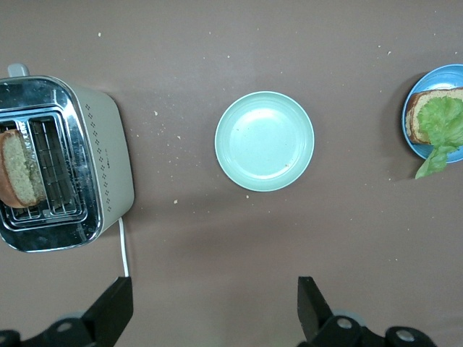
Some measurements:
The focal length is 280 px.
**From the camera's perspective, should a hand pushing the toaster sideways away from the gripper start on its left or right side?**
right

**Were the photo reflected across its horizontal midline, where would the toaster end up, right or left?**
left

